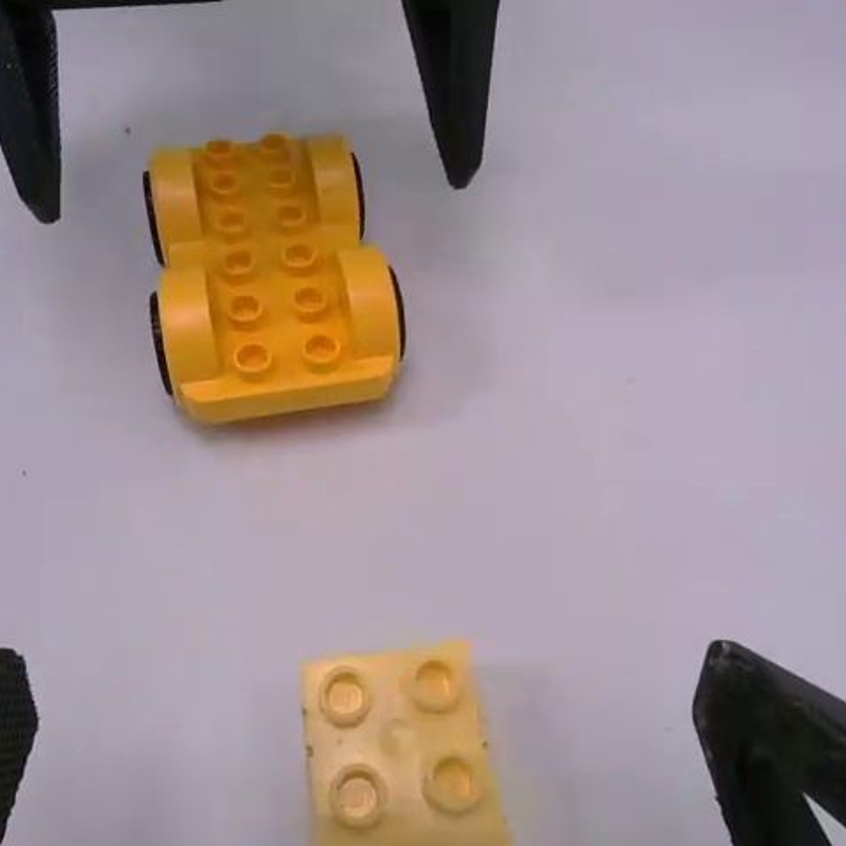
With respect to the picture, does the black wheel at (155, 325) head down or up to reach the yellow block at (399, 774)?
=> down
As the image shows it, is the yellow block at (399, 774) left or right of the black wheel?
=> right
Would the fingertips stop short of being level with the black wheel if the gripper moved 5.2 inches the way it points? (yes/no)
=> no
